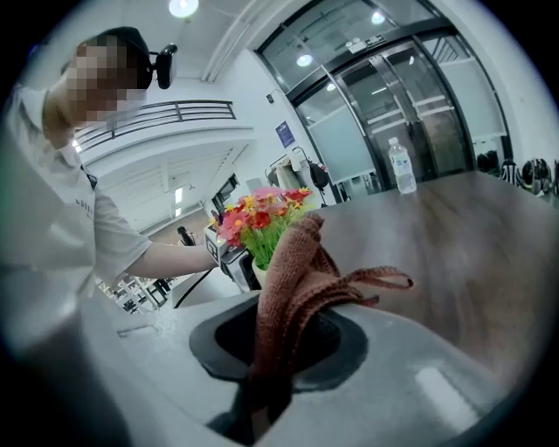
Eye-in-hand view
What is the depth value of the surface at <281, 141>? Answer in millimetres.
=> 2345 mm.
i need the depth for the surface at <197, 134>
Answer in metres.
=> Looks like 1.84 m.
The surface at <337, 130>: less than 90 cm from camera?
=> No.
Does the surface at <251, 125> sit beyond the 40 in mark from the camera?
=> Yes.
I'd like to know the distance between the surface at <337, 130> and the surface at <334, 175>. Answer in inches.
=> Close to 33 in.
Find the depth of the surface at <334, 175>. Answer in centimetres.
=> About 240 cm.
